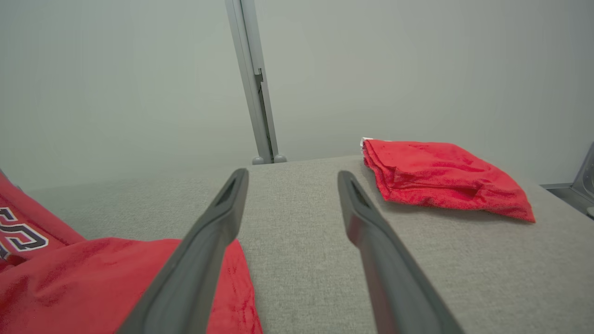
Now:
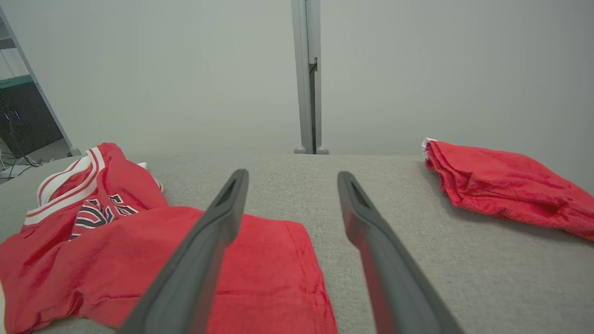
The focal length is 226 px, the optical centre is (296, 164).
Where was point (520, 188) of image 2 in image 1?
[441, 176]
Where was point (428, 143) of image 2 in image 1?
[364, 142]
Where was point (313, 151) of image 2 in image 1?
[271, 160]
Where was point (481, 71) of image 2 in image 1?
[415, 69]
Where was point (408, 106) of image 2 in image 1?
[354, 108]
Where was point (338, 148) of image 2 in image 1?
[294, 154]
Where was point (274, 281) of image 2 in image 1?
hidden
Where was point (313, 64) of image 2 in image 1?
[259, 75]
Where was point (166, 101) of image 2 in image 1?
[110, 125]
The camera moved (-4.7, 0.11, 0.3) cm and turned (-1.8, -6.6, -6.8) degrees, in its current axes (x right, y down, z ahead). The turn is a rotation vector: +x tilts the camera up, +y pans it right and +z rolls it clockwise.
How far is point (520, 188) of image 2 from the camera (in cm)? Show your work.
Match in image 1: (441, 176)
Lens distortion: too large to triangulate
Depth by eye: about 22.7 cm
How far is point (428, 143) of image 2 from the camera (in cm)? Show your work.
Match in image 1: (364, 142)
Lens distortion: small
Corrected for the turn = (364, 142) rotated by (1.8, 6.6, 6.8) degrees = (396, 144)
Parallax in x = 396 - 428 = -32 px
Pixels from centre = 396 - 296 = 100 px
Depth = (focal length * move right - pixels from centre * move ahead) / parallax = (226 * (-4.7) - 100 * 0.3) / (-32) = (-1062.2 - 30) / (-32) = -1092.2 / (-32) = 34.1 cm
